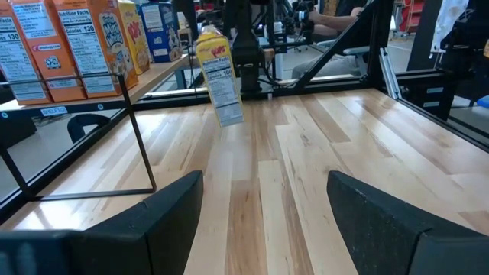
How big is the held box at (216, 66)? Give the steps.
Physical span ≈ 12.8 cm
Edges: (208, 30), (229, 125)
Span in pixels = √((229 - 208)² + (125 - 30)²) = 97 px
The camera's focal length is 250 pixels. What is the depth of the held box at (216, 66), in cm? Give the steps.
Distance from the camera = focal length · physical span / span in pixels = 250 · 12.8 / 97 = 33.0 cm
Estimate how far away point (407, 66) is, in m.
3.43
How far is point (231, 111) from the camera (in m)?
0.35
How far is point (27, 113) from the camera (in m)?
0.32
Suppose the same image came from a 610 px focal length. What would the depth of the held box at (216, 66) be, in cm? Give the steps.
Distance from the camera = focal length · physical span / span in pixels = 610 · 12.8 / 97 = 80.5 cm
